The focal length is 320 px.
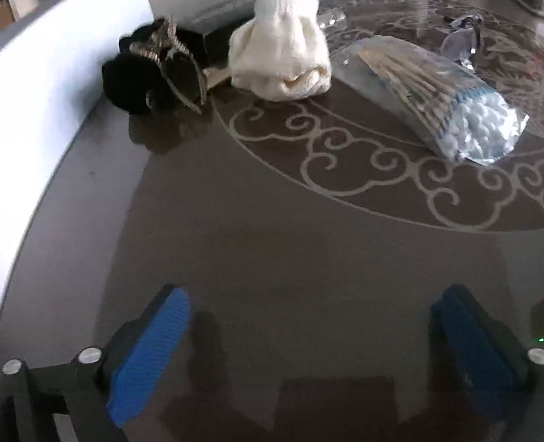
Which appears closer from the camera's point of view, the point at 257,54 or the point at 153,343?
the point at 153,343

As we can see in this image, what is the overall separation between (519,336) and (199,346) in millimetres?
130

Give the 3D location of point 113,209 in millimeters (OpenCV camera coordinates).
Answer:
(-92, -5, 169)

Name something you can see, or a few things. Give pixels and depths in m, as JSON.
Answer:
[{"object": "white knit hat", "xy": [280, 47], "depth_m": 0.155}]

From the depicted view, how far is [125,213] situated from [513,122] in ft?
0.713

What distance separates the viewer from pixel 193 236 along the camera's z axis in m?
0.149

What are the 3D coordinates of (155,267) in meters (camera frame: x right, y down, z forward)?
(-0.055, 0.023, 0.143)

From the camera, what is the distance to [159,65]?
19.3cm

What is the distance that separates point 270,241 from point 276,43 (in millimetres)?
107

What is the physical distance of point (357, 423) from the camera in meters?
0.094

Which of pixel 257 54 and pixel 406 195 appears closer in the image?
pixel 406 195

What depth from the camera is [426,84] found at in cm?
15.2

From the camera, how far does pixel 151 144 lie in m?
0.193

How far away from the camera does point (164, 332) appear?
99 millimetres

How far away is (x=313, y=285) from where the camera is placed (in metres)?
0.126

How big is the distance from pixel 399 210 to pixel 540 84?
0.615ft

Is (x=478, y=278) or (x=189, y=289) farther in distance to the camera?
(x=189, y=289)

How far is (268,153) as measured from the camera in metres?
0.170
